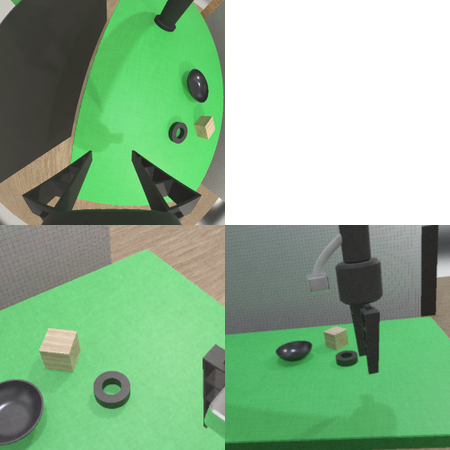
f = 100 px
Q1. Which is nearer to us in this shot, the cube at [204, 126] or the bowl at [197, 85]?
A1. The cube

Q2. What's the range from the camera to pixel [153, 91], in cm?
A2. 25 centimeters

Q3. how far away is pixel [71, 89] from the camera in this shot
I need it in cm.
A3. 67 centimeters

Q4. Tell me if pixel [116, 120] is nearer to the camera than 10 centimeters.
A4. No

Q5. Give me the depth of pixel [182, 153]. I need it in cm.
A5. 25 centimeters

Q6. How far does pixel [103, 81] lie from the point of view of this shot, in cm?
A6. 24 centimeters

